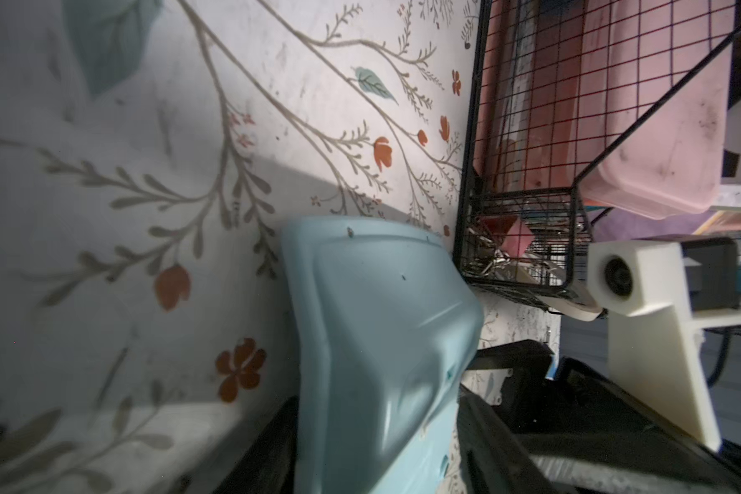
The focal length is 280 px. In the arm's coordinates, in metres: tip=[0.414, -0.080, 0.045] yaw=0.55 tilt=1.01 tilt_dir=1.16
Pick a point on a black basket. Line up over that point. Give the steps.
Black basket: pixel (546, 209)
Where the gripper would land: (323, 386)
Gap right in the image ≈ 0.152 m
Gap up in the image ≈ 0.080 m
Image right, in the arm's axes = (cos(yaw), sin(yaw)) = (cos(0.55), sin(0.55)) = (0.853, 0.523)
Image up, in the arm's axes = (-sin(yaw), cos(yaw)) = (-0.523, 0.853)
Move = gap right × image right + gap up × image up = 0.152 × (0.853, 0.523) + 0.080 × (-0.523, 0.853) = (0.088, 0.148) m
New position = tip + move = (0.414, -0.080) + (0.088, 0.148) = (0.502, 0.068) m
Distance to move = √(0.088² + 0.148²) = 0.172 m
Lined up before moving (within 0.02 m)? 0.172 ≥ 0.02, so no
